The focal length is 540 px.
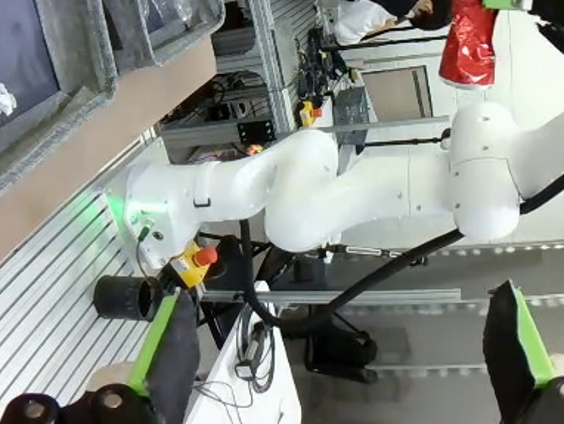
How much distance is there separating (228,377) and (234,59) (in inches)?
51.48

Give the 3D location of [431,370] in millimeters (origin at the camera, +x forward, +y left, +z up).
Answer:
(3445, -1002, -1087)

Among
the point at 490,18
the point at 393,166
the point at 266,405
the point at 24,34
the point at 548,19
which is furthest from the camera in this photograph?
the point at 266,405

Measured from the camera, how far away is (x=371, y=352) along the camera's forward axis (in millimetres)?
2899

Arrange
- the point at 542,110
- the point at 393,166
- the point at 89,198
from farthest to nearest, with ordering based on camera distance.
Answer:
1. the point at 542,110
2. the point at 89,198
3. the point at 393,166

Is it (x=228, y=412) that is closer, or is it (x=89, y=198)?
(x=89, y=198)

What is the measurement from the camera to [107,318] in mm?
947

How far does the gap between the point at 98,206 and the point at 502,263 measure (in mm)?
3765

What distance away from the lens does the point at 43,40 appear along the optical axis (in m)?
0.598

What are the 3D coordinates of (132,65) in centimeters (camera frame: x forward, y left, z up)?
(73.0, 21.8, 20.7)

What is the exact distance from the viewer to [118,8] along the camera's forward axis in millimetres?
679

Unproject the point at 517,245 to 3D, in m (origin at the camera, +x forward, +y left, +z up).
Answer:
(4.047, -1.895, -0.300)

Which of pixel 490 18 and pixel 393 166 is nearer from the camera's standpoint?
pixel 490 18

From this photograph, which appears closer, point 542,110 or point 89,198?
point 89,198

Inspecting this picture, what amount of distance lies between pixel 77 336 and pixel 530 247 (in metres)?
3.944

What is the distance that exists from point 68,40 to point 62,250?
0.376 metres

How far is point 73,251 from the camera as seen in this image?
2.884ft

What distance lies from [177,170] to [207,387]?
0.463 meters

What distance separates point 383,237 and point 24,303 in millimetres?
3589

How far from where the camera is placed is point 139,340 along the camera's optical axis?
1053 millimetres

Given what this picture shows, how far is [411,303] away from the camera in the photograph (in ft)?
12.909

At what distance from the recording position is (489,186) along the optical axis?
68.1cm

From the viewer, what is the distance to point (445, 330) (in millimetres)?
3683
